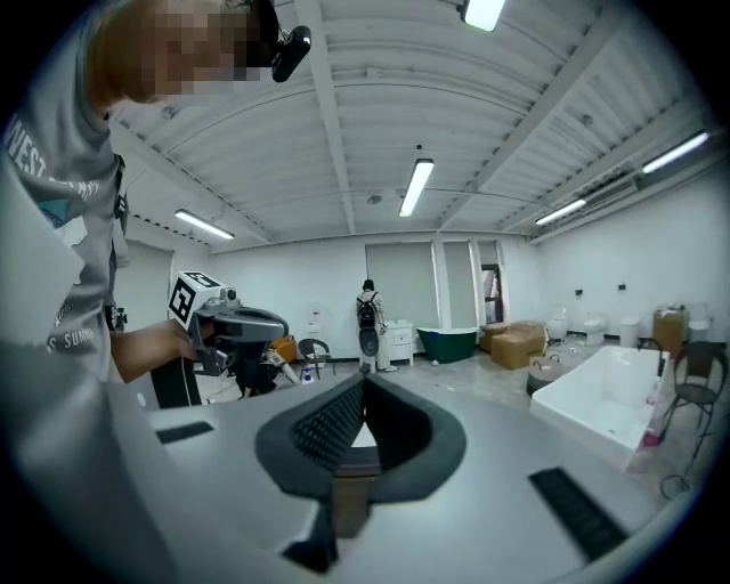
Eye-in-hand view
Operator: How far away does the spot at x=439, y=219 sit from the point where this was shot, in meters? Return JSON.
Robot: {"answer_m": 3.34}
Operator: How far away does the spot at x=267, y=259 sit from the point where this was shot, in meters? Return JSON.
Robot: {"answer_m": 3.59}
Operator: How far away does the spot at x=434, y=202 sit from the point where this was shot, in meters? Return JSON.
Robot: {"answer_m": 2.73}
Operator: How far away does the spot at x=508, y=237 sit from the point where this was shot, in meters? Return JSON.
Robot: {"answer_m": 3.59}
Operator: How far away does the spot at x=219, y=225 sit from the point where this was shot, in meters? Return JSON.
Robot: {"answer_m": 2.63}
Operator: How far away does the spot at x=472, y=358 sit from the point where this was shot, in meters? Return JSON.
Robot: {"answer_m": 2.82}
Operator: how about the spot at x=342, y=227, is it farther than 6.7 m from the camera
Return JSON.
Robot: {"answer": false}
